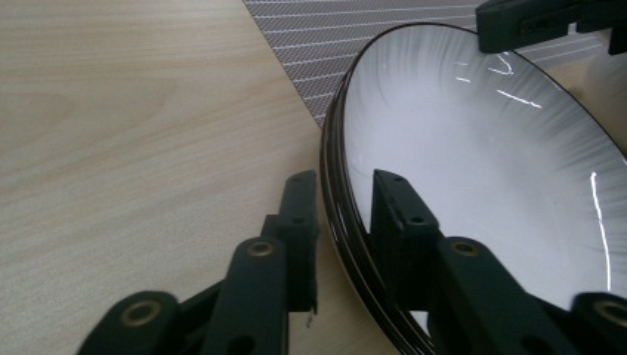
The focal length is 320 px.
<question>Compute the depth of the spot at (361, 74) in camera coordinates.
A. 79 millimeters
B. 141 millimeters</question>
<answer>B. 141 millimeters</answer>
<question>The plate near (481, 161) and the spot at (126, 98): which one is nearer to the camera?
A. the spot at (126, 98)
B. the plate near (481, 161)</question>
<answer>A. the spot at (126, 98)</answer>
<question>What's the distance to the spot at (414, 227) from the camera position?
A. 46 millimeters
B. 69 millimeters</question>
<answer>B. 69 millimeters</answer>
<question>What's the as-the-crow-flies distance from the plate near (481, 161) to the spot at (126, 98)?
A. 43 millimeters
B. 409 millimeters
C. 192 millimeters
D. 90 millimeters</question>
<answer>C. 192 millimeters</answer>
